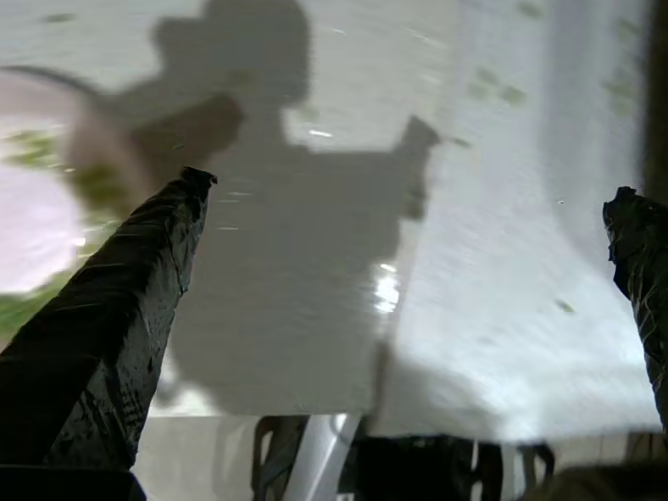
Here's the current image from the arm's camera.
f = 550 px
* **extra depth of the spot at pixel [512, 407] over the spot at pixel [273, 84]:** 5.1 cm.
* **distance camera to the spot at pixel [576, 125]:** 31.9 cm.
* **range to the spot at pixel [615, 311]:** 33.8 cm.
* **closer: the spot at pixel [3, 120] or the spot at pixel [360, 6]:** The spot at pixel [3, 120].
